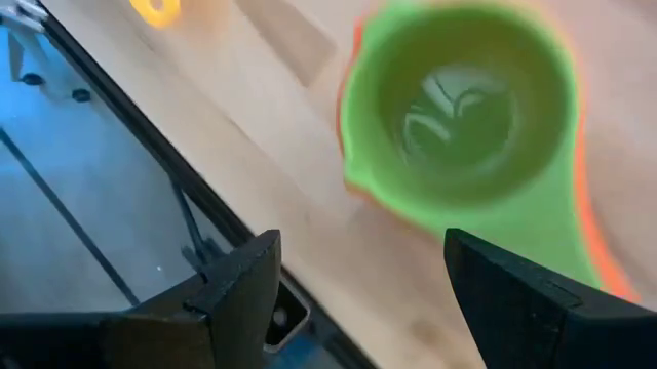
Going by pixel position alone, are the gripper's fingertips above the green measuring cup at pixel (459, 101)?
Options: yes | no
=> no
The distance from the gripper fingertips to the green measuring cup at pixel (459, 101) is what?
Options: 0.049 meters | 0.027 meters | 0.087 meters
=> 0.087 meters
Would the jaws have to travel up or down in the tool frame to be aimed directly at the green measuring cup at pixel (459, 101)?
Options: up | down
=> up
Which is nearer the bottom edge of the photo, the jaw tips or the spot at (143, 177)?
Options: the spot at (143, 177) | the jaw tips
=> the jaw tips
